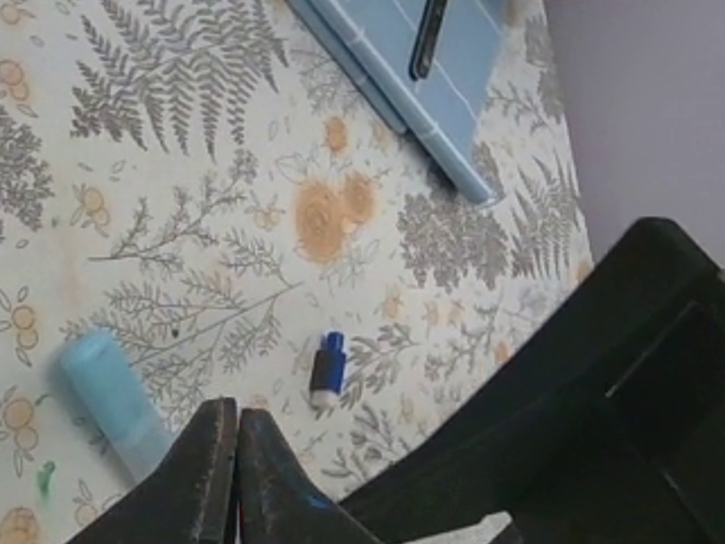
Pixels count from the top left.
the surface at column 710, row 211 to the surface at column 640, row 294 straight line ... 0.610 meters
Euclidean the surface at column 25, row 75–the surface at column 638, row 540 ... 0.271 meters
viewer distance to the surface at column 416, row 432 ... 0.538 meters
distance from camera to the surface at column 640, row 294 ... 0.217 meters
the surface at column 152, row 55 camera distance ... 0.396 meters
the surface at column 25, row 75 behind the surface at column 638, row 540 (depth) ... 0.109 meters
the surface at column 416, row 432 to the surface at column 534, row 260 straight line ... 0.216 meters
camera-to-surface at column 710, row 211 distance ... 0.783 meters
